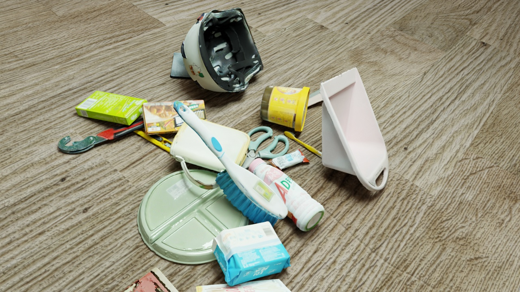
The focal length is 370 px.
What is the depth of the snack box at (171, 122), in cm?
92.1
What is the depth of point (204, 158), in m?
0.809
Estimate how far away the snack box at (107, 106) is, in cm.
92.9
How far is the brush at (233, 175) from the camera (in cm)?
73.4
